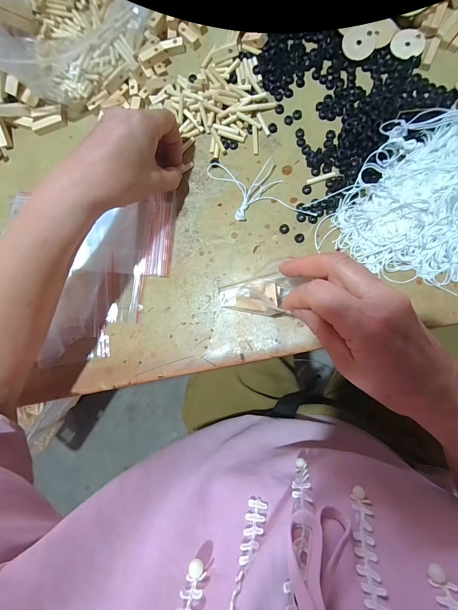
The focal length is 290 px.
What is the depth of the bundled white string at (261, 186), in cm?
31.5
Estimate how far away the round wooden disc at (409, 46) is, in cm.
30.3
